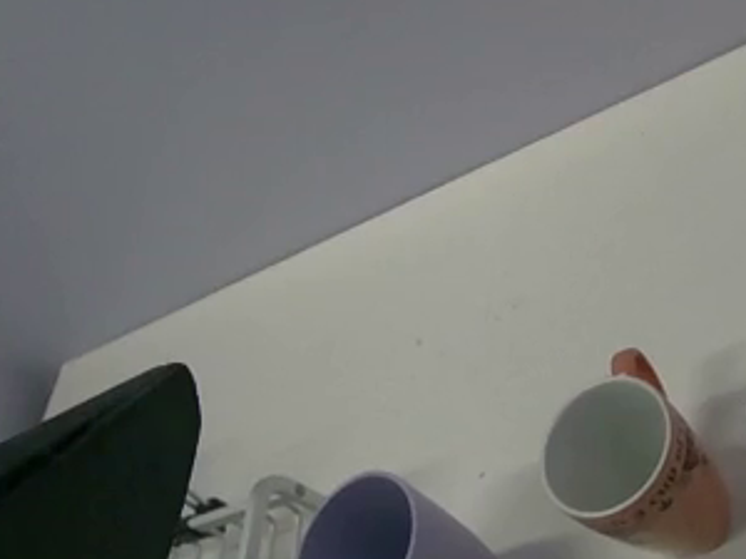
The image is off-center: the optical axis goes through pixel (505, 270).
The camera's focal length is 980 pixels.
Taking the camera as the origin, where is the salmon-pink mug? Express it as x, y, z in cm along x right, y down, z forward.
5.9, 9.5, 48.2
